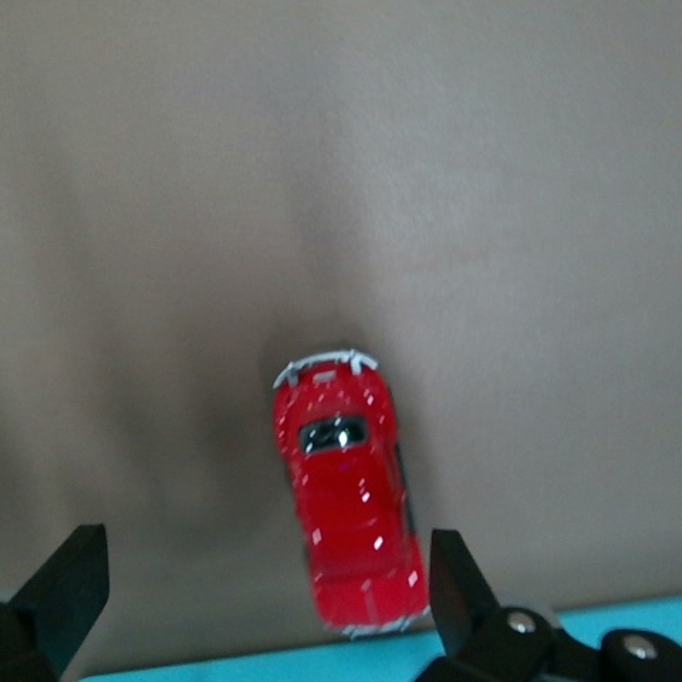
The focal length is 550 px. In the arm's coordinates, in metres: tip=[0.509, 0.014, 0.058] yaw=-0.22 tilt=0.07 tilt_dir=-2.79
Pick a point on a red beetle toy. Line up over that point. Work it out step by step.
Red beetle toy: pixel (347, 506)
Going straight down, the gripper lands at: (286, 491)
Error right in the picture ≈ 0.022 m
Error up in the picture ≈ -0.002 m
Picture right, in the arm's axes = (cos(yaw), sin(yaw)) = (cos(-0.22), sin(-0.22)) = (0.976, -0.218)
Picture up, in the arm's axes = (-sin(yaw), cos(yaw)) = (0.218, 0.976)
Move = error right × picture right + error up × picture up = 0.022 × (0.976, -0.218) + (-0.002) × (0.218, 0.976) = (0.021, -0.007) m
New position = tip + move = (0.509, 0.014) + (0.021, -0.007) = (0.530, 0.007) m
Distance to move = √(0.021² + (-0.007)²) = 0.022 m
Lined up to begin with (within 0.02 m)? 0.022 ≥ 0.02, so no
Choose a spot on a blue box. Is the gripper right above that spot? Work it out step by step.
Blue box: pixel (371, 661)
Going straight down, the gripper lands at: (286, 491)
Error right in the picture ≈ 0.032 m
Error up in the picture ≈ -0.083 m
Picture right, in the arm's axes = (cos(yaw), sin(yaw)) = (cos(-0.22), sin(-0.22)) = (0.976, -0.218)
Picture up, in the arm's axes = (-sin(yaw), cos(yaw)) = (0.218, 0.976)
Move = error right × picture right + error up × picture up = 0.032 × (0.976, -0.218) + (-0.083) × (0.218, 0.976) = (0.013, -0.088) m
New position = tip + move = (0.509, 0.014) + (0.013, -0.088) = (0.522, -0.074) m
Distance to move = √(0.013² + (-0.088)²) = 0.089 m
Lined up (within 0.02 m)? 0.089 ≥ 0.02, so no
